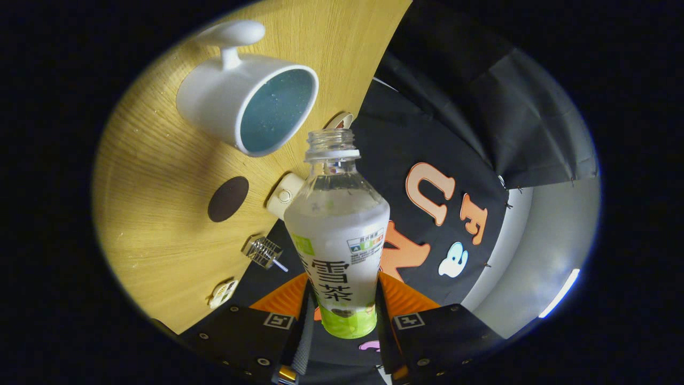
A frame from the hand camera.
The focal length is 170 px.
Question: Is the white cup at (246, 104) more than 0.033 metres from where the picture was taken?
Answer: Yes.

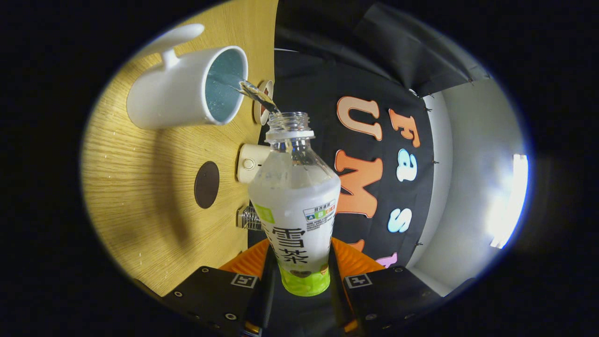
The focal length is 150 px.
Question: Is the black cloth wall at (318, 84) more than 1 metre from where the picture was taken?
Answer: No.

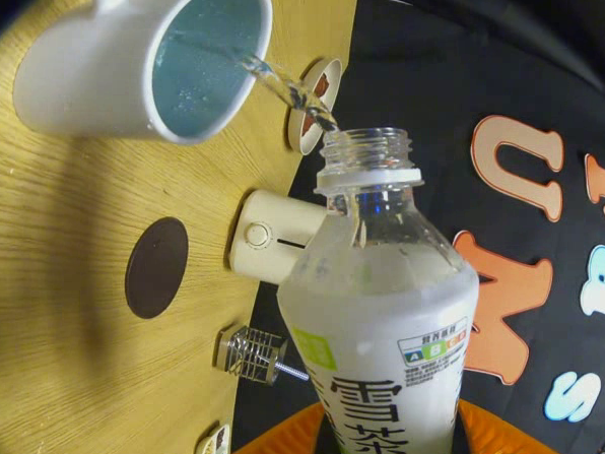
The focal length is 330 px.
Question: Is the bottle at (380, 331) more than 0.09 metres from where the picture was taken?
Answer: No.

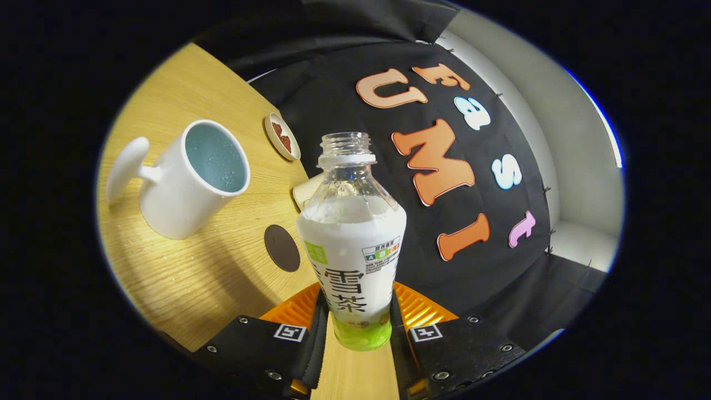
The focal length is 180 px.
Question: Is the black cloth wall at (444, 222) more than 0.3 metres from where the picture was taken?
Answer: Yes.

